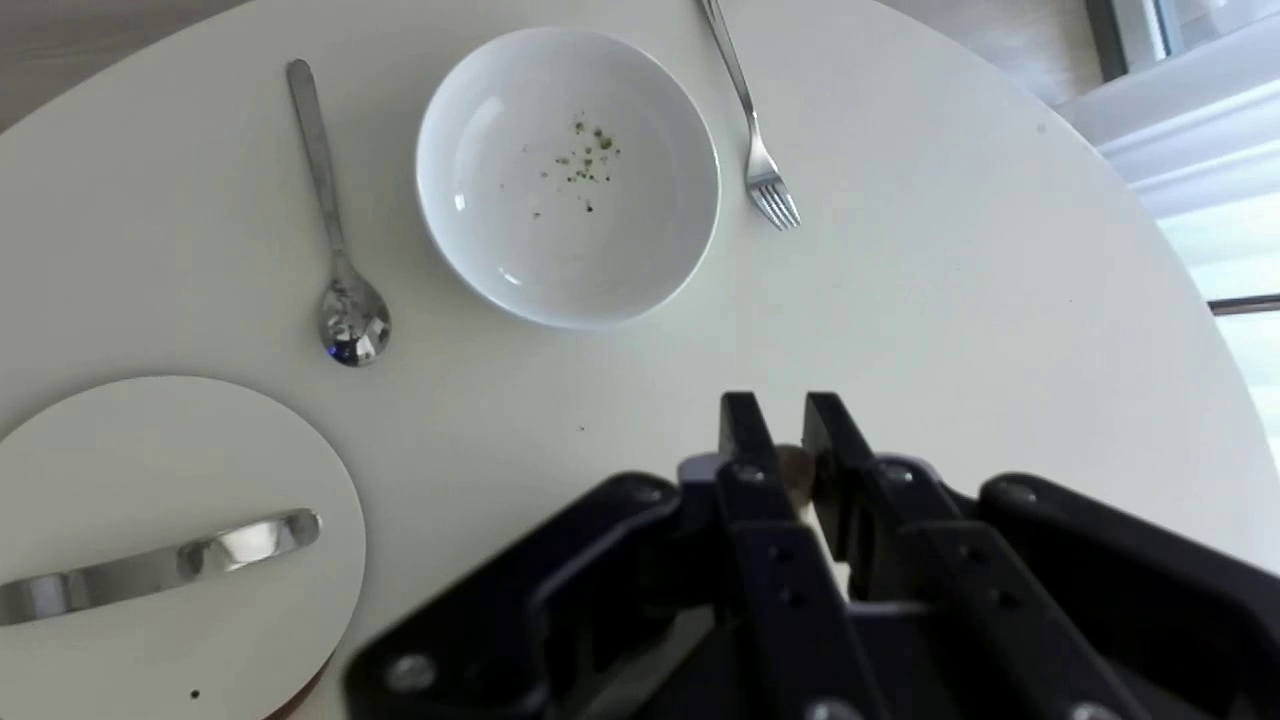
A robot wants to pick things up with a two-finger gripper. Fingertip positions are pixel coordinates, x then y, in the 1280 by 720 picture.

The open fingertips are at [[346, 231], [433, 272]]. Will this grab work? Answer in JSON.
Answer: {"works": false, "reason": "misses"}

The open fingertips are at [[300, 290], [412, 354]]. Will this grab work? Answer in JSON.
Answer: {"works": true}

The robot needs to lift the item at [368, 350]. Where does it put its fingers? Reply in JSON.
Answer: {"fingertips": [[295, 281], [417, 363]]}

